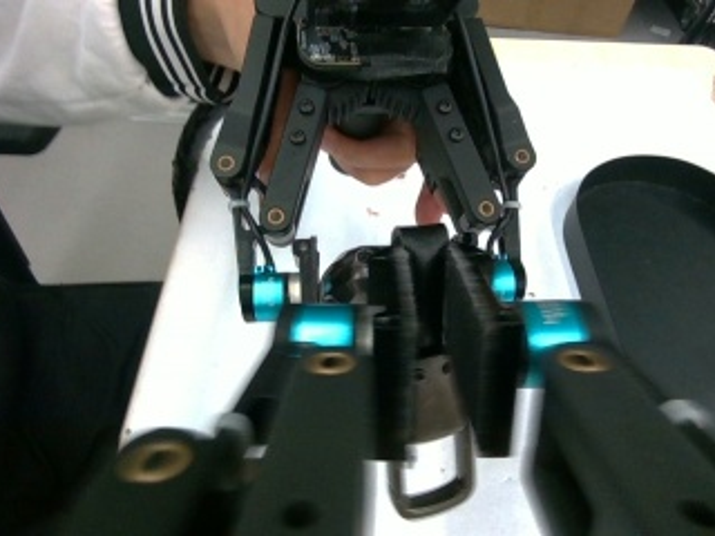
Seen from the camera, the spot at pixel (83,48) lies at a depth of 26.9 cm.
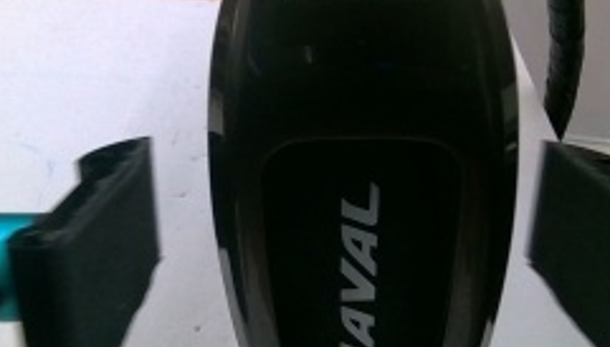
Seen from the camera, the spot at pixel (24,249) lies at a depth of 6.8 cm.
